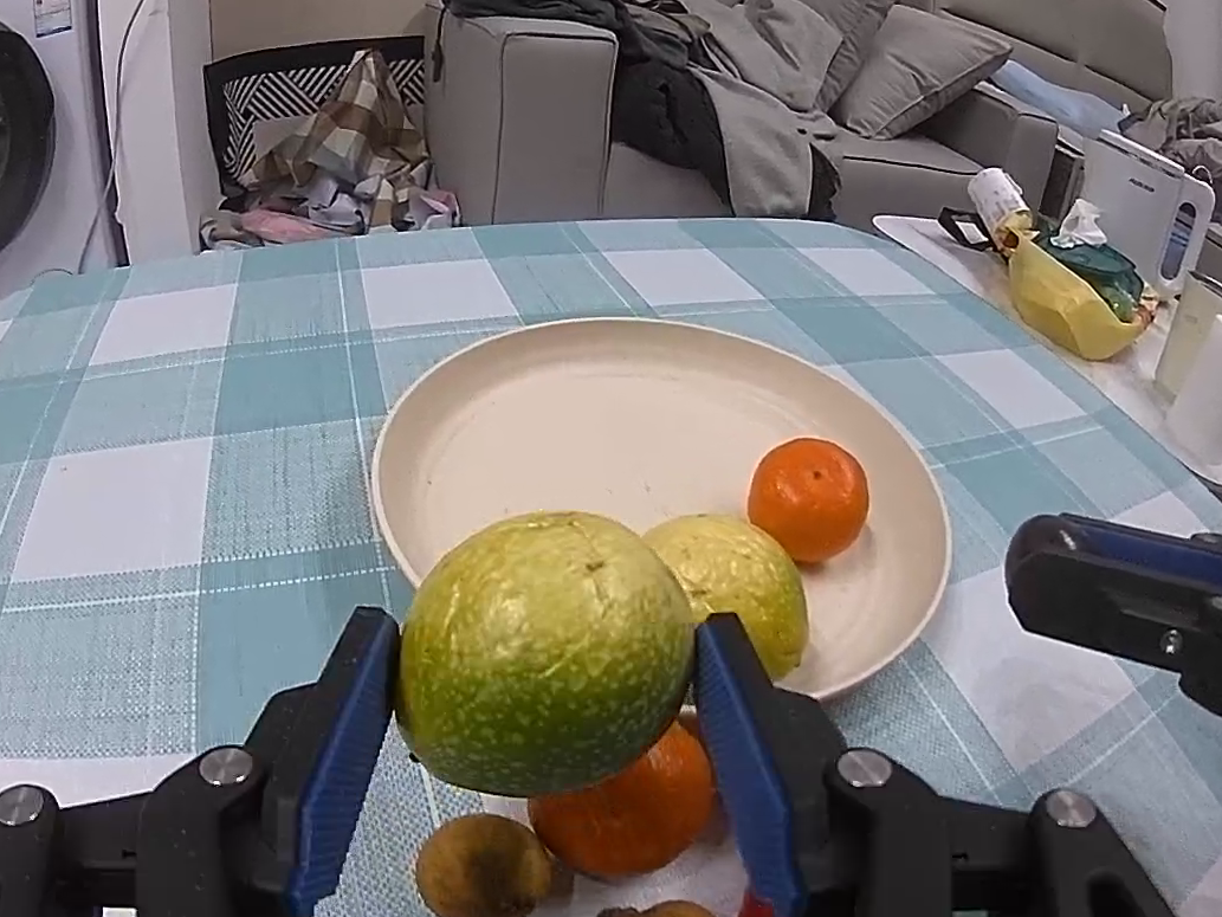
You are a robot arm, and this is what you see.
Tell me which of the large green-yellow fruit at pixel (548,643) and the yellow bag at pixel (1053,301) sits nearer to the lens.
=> The large green-yellow fruit
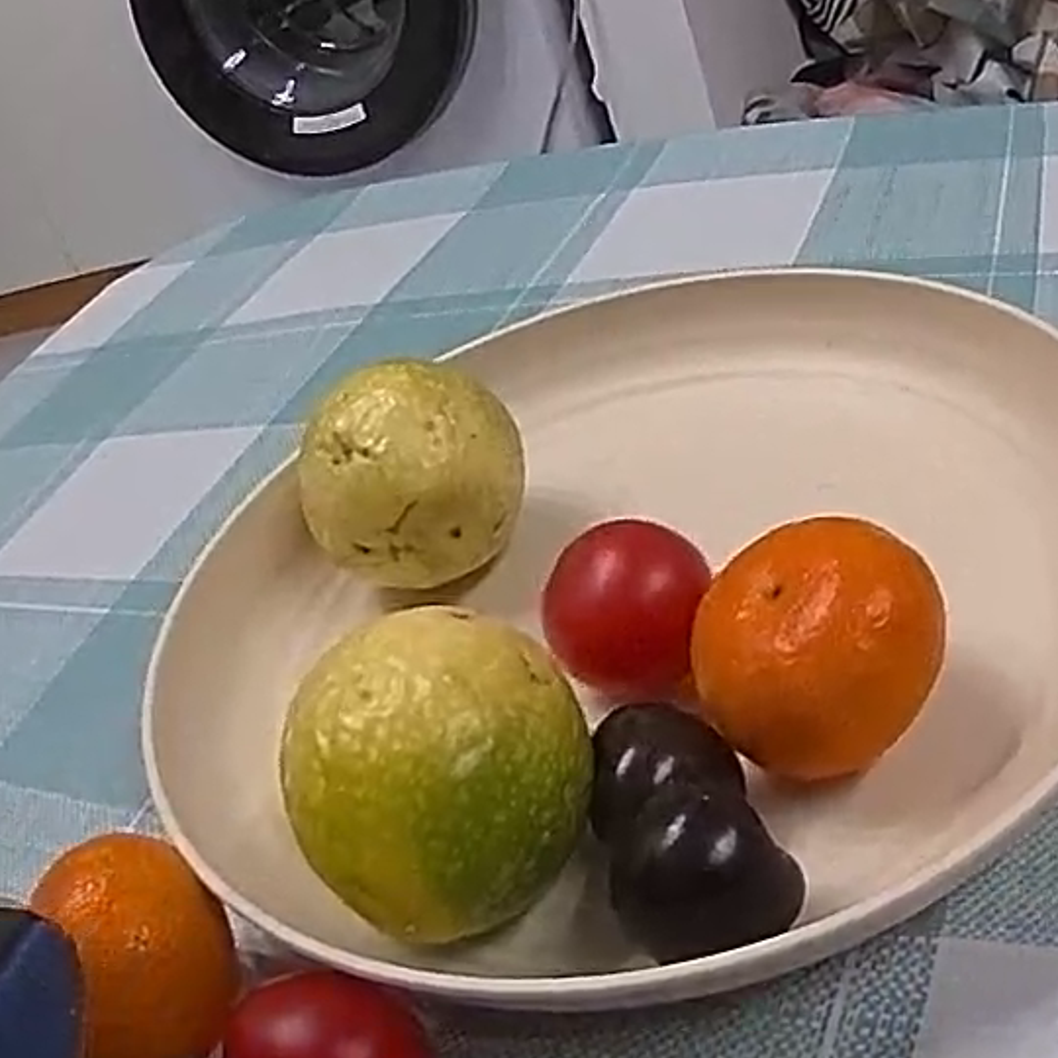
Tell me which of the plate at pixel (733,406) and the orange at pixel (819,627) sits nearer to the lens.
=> The orange
